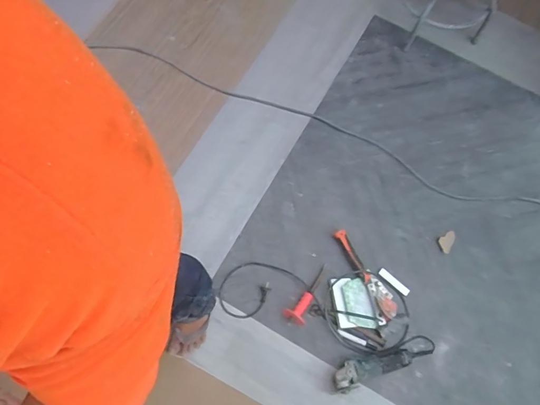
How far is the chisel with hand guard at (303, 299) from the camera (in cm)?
129.6
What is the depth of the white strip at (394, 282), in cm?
135.3
